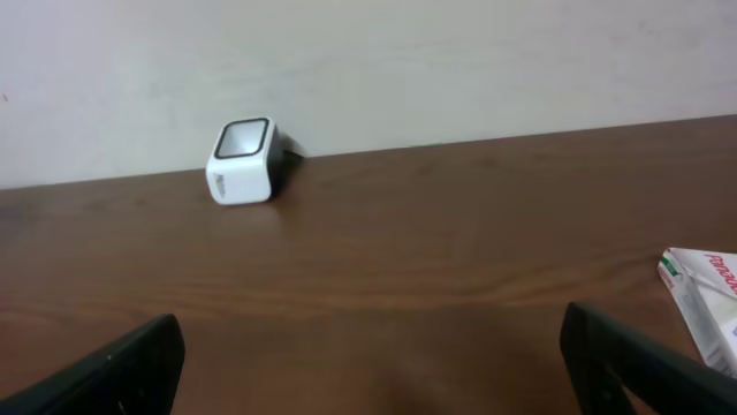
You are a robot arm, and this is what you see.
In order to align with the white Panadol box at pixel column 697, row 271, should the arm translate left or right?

right

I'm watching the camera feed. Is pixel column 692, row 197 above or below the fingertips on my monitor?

above

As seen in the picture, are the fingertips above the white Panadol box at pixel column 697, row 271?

no

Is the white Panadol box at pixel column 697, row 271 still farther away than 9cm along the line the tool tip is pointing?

yes

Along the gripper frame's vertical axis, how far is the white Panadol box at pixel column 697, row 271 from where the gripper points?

down 8.1cm

